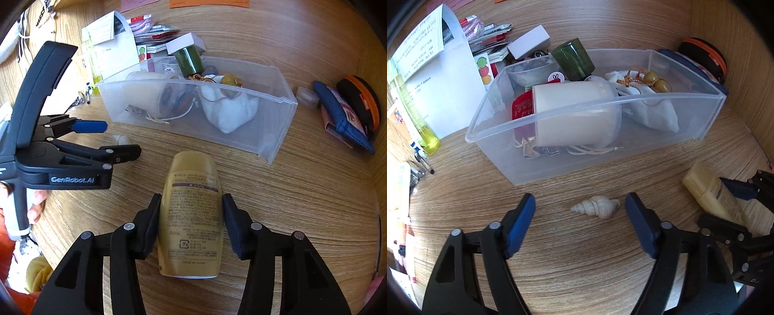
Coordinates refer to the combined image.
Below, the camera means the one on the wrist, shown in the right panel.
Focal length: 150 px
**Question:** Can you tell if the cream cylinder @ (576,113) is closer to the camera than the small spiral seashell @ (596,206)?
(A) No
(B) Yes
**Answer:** (B)

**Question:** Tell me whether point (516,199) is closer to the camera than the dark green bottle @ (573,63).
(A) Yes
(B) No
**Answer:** (A)

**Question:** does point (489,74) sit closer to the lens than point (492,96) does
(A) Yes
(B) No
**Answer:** (B)

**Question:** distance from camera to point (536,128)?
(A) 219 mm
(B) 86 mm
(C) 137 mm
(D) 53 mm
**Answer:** (B)

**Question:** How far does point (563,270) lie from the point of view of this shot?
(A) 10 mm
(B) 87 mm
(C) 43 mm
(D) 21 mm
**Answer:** (B)

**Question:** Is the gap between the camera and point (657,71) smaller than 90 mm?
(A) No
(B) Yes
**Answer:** (A)

